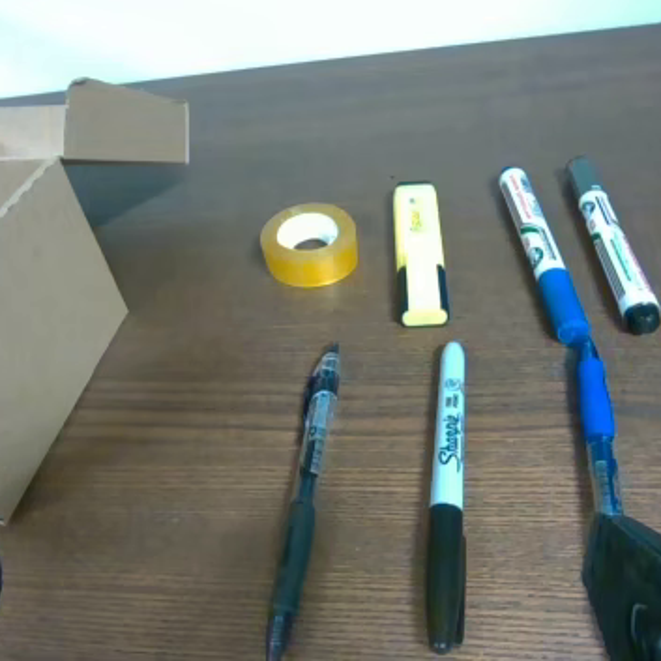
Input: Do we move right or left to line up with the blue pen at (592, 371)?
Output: right
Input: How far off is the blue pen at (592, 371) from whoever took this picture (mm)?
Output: approx. 260 millimetres
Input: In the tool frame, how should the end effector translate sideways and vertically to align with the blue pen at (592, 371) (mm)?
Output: right: 125 millimetres and down: 56 millimetres
